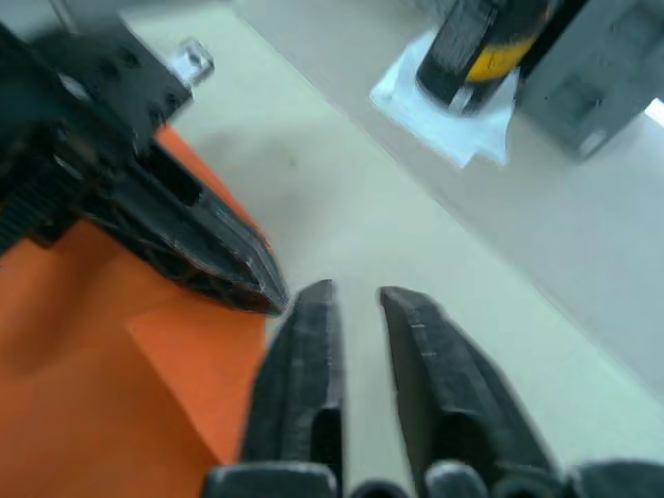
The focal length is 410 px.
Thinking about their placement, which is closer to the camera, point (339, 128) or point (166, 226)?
point (166, 226)

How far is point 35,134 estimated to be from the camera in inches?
3.65

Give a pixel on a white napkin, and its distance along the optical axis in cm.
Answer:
(440, 117), 27.5 cm

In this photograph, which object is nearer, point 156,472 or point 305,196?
point 156,472

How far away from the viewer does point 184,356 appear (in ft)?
0.430

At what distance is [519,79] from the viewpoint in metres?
0.295

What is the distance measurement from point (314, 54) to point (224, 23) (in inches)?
2.31

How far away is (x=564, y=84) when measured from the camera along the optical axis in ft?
0.832

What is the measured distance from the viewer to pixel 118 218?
11.9 cm

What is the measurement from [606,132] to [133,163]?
0.992 ft

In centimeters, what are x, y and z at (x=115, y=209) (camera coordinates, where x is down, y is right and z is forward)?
(-1.1, -6.3, 11.7)

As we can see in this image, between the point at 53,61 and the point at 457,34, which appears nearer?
the point at 53,61

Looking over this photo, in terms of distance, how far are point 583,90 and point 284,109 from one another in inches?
7.57

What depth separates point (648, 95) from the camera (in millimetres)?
250

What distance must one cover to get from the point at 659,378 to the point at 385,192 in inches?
6.30

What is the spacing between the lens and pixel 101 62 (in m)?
0.098

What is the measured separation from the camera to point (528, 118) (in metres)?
0.304

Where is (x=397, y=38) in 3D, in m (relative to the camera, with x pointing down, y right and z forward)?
(-0.158, 0.050, 0.306)
